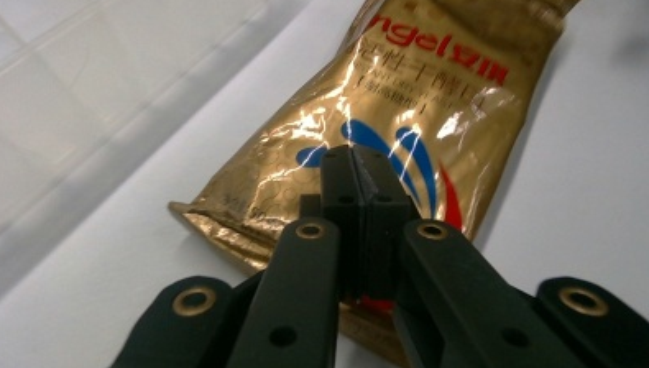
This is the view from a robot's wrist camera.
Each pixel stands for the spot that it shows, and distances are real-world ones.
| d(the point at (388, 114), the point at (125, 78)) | 118 mm |
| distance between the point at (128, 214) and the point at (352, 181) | 101 mm |
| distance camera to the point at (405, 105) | 129 mm |
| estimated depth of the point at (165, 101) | 177 mm |
